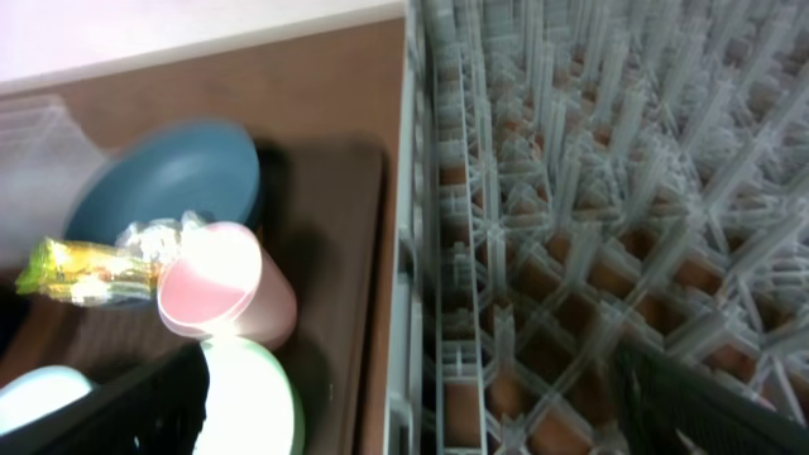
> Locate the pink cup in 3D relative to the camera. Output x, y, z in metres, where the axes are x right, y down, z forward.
[-0.131, 0.053, 0.306]
